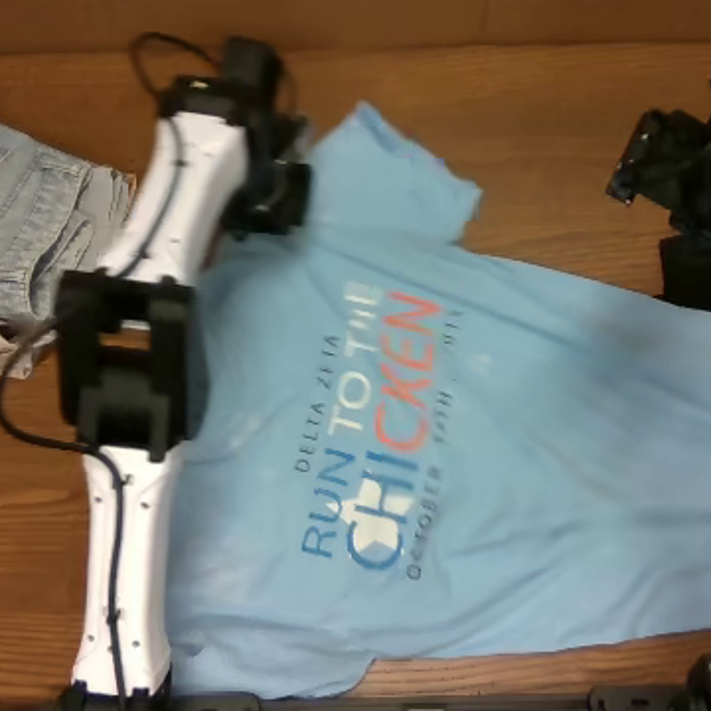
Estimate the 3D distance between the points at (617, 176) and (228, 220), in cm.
41.1
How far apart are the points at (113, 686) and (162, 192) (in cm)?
36.6
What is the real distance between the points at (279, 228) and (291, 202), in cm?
3.2
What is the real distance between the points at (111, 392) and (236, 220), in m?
0.32
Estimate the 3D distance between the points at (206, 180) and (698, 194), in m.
0.35
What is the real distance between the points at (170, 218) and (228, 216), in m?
0.27
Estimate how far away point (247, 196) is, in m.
0.85
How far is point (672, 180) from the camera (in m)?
0.63
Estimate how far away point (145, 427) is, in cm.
63.7
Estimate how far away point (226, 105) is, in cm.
71.7
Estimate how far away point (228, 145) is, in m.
0.71
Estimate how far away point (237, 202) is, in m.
0.87
